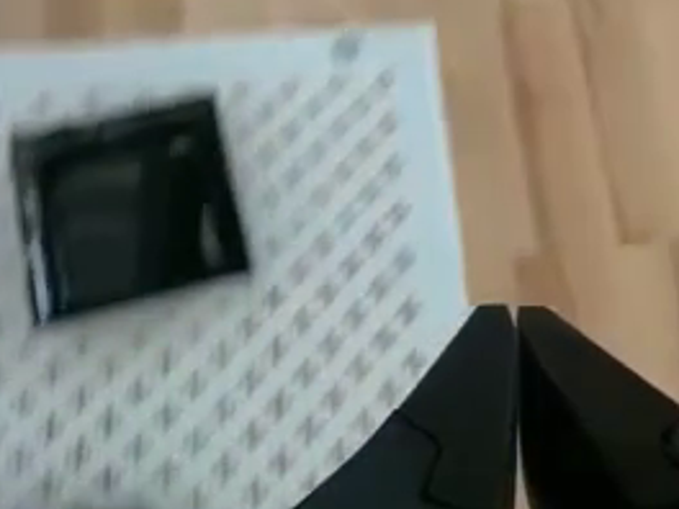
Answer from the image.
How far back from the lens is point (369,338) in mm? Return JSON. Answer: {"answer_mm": 255}
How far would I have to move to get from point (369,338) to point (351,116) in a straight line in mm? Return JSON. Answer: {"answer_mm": 75}
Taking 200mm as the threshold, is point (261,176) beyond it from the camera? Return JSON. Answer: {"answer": true}
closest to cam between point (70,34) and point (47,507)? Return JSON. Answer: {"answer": "point (47,507)"}
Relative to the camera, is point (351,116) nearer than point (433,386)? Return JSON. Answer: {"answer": false}
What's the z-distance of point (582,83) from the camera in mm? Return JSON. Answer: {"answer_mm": 452}
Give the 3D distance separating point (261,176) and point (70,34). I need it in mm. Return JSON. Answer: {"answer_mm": 254}
